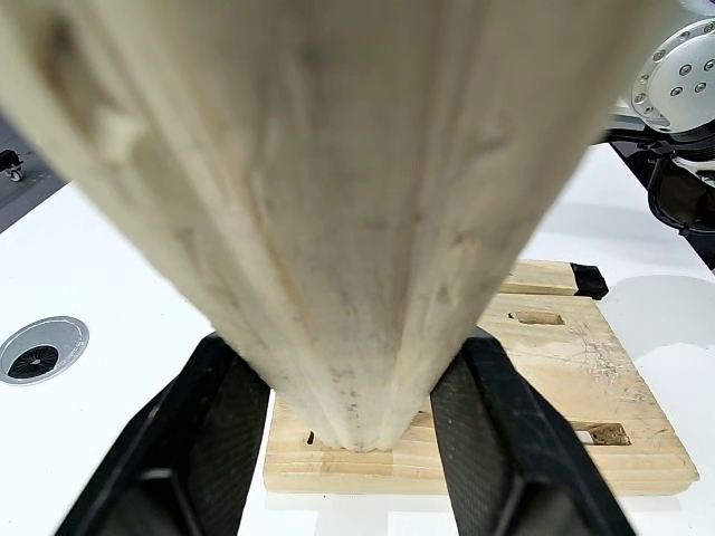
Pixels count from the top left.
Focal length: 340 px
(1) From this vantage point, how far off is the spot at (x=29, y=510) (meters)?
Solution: 0.180 m.
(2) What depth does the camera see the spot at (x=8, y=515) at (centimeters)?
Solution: 17.7 cm.
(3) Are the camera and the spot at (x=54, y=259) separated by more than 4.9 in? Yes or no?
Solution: Yes.
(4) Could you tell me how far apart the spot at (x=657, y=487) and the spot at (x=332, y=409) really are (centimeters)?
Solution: 21.4 cm.
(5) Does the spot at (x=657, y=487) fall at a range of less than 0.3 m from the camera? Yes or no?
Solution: Yes.
